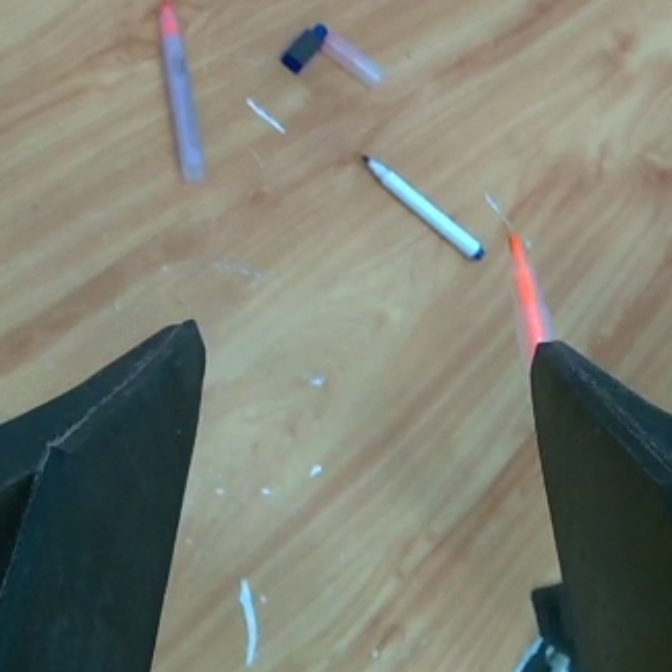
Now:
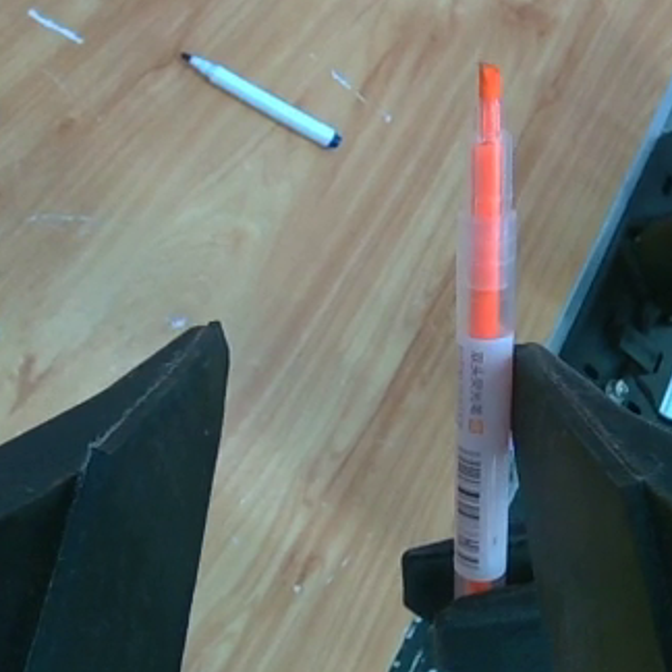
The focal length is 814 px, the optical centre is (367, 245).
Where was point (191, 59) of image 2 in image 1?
[369, 161]
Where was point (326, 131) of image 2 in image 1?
[473, 244]
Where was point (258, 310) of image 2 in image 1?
[386, 387]
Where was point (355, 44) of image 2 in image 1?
[509, 176]
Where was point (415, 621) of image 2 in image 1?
out of view
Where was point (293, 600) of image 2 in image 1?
[369, 663]
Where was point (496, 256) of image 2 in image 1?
moved
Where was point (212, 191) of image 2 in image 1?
[366, 275]
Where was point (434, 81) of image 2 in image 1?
[574, 221]
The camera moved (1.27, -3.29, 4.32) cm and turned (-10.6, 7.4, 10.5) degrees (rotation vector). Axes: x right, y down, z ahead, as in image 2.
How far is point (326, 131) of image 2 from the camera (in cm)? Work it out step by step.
Same point in image 1: (473, 244)
Lens distortion: small
Corrected for the turn = (473, 244) rotated by (10.6, -7.4, -10.5) degrees = (353, 83)
Parallax in y = 83 - 131 = -48 px
Pixels from centre = 83 - 245 = -162 px
Depth = (focal length * move down - pixels from centre * move ahead) / parallax = (814 * (-3.29) - (-162) * 4.32) / (-48) = (-2678.06 - (-699.84)) / (-48) = -1978.22 / (-48) = 41.2 cm
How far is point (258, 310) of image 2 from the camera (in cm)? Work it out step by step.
Same point in image 1: (386, 387)
Lens distortion: small
Corrected for the turn = (386, 387) rotated by (10.6, -7.4, -10.5) degrees = (293, 240)
Parallax in y = 240 - 310 = -70 px
Pixels from centre = 240 - 245 = -5 px
Depth = (focal length * move down - pixels from centre * move ahead) / parallax = (814 * (-3.29) - (-5) * 4.32) / (-70) = (-2678.06 - (-21.6)) / (-70) = -2656.46 / (-70) = 37.9 cm
